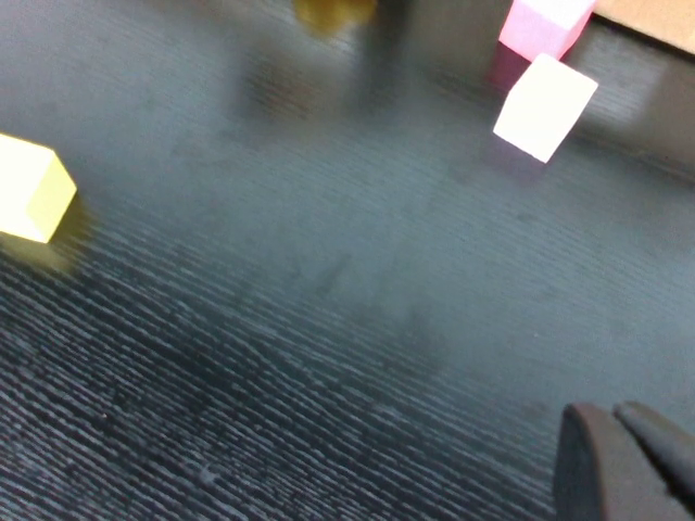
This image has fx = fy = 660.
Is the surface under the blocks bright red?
No, the surface is dark, close to black.
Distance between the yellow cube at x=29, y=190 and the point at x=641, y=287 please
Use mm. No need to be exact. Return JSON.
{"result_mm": 317}
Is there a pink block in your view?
Yes, there is a pink block near the top.
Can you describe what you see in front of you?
A few small blocks in yellow, pink and a whitish shade sit on a dark, finely streaked surface, with part of a dark gripper at the lower right.
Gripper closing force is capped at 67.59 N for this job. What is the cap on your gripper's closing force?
67.59 N
